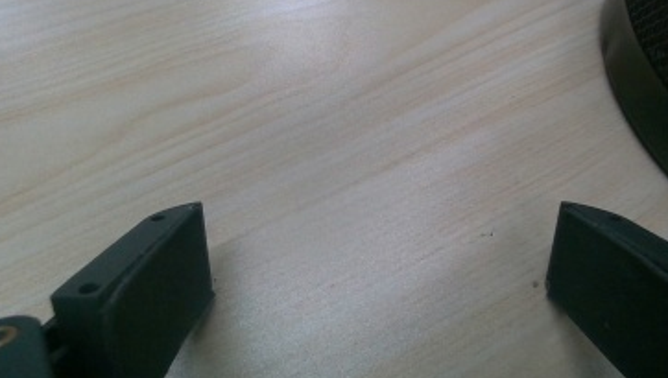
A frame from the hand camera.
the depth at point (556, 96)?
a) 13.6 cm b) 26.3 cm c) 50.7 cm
a)
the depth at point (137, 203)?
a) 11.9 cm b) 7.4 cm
a)
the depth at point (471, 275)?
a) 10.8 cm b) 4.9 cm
a)
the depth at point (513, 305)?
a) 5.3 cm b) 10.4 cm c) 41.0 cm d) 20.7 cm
b)
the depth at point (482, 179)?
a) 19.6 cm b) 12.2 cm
b)
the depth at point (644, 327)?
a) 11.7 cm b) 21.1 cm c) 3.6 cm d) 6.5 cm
d)
